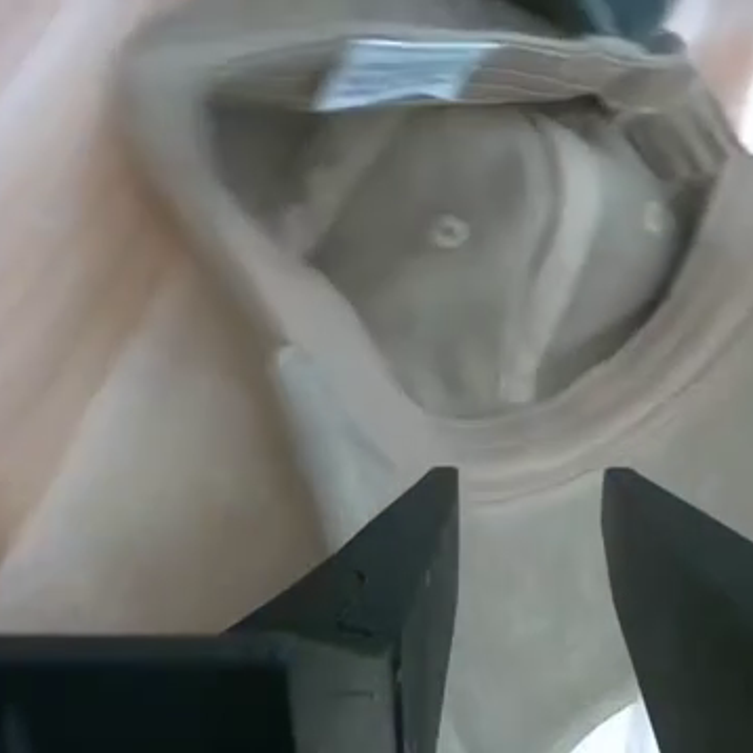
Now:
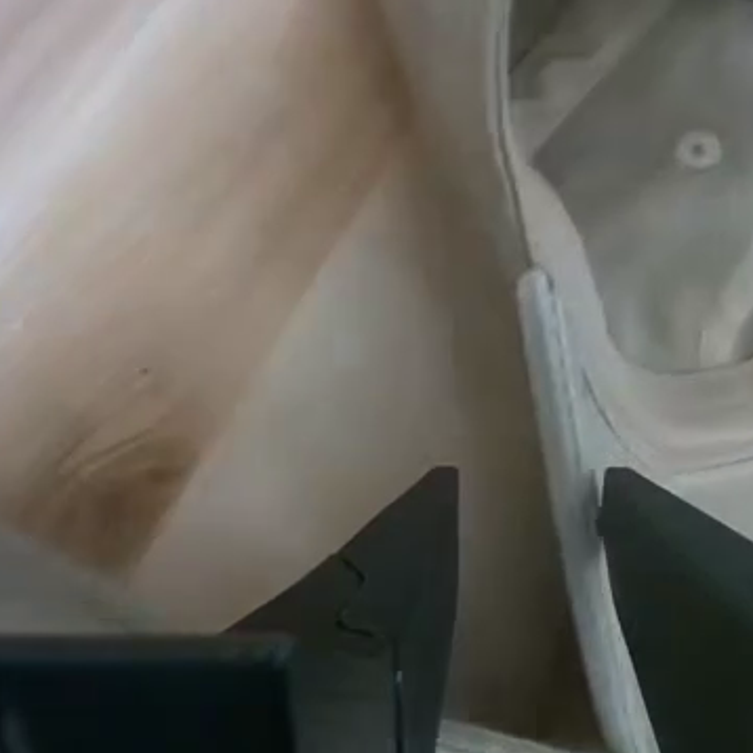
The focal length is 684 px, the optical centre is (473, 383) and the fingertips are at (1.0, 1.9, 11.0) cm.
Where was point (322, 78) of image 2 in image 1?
[100, 209]
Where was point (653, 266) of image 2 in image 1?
[433, 330]
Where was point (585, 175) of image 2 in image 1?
[355, 262]
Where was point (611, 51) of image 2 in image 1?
[361, 162]
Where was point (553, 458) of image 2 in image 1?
[318, 515]
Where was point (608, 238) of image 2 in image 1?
[385, 311]
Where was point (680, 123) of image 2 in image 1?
[429, 211]
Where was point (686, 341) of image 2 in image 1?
[482, 389]
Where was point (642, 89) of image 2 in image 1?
[393, 186]
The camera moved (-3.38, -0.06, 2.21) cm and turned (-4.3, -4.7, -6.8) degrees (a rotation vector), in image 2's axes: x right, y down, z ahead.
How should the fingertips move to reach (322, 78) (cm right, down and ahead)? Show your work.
In image 1: (100, 209)
Lens distortion: small
Without the rotation = (100, 209) rotated by (4.3, 4.7, 6.8) degrees = (187, 122)
Parallax in x = 187 - 322 = -135 px
Pixels from centre = 187 - 473 = -286 px
Depth = (focal length · move right - pixels from centre · move ahead) / parallax = (684 · (-3.38) - (-286) · 2.21) / (-135) = (-2311.92 - (-632.06)) / (-135) = -1679.86 / (-135) = 12.4 cm
Right of the camera = (x - centre x) · depth / focal length = (322 - 473) · 12.4 / 684 = -2.7 cm
Down from the camera = (y - centre y) · depth / focal length = (78 - 383) · 12.4 / 684 = -5.5 cm
From the fingertips = (right, down, depth) - fingertips = (-2.7, -5.5, 12.4) - (1.0, 1.9, 11.0) = (-3.7, -7.4, 1.4) cm
Would closing now pinch that exact spot? no
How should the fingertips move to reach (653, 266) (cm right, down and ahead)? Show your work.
In image 1: (433, 330)
Lens distortion: small
Without the rotation = (433, 330) rotated by (4.3, 4.7, 6.8) degrees = (499, 277)
Parallax in x = 499 - 653 = -154 px
Pixels from centre = 499 - 473 = 26 px
Depth = (focal length · move right - pixels from centre · move ahead) / parallax = (684 · (-3.38) - 26 · 2.21) / (-154) = (-2311.92 - 57.46) / (-154) = -2369.38 / (-154) = 15.4 cm
Right of the camera = (x - centre x) · depth / focal length = (653 - 473) · 15.4 / 684 = 4.1 cm
Down from the camera = (y - centre y) · depth / focal length = (266 - 383) · 15.4 / 684 = -2.6 cm
From the fingertips = (right, down, depth) - fingertips = (4.1, -2.6, 15.4) - (1.0, 1.9, 11.0) = (3.1, -4.5, 4.4) cm
Would closing now pinch that exact spot? no
